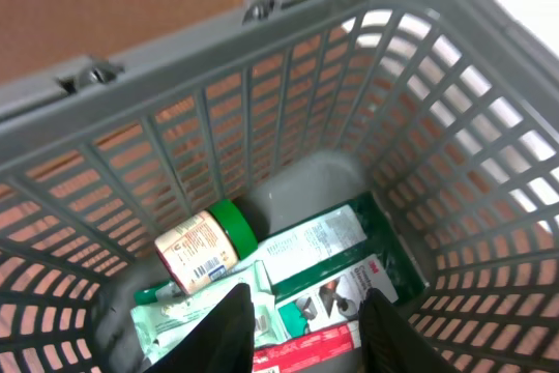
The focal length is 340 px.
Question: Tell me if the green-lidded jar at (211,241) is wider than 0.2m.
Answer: no

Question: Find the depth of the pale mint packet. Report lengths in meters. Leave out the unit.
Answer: 0.319

